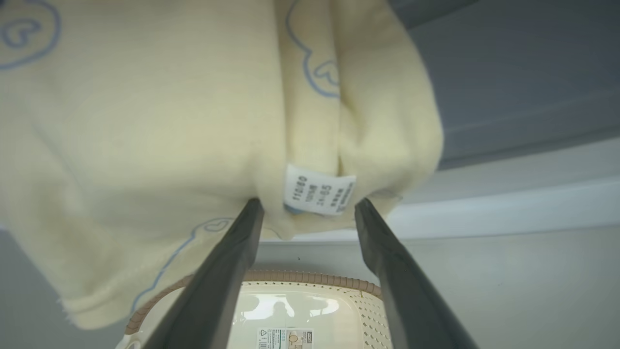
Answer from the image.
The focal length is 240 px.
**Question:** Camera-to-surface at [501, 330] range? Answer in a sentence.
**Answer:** Looking through the camera, the surface at [501, 330] is about 38.9 cm away.

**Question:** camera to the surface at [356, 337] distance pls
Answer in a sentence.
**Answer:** In camera coordinates, the surface at [356, 337] has a depth of 27.0 cm.

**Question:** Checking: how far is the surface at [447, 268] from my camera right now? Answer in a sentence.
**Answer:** The camera sees the surface at [447, 268] at a depth of 41.0 cm.

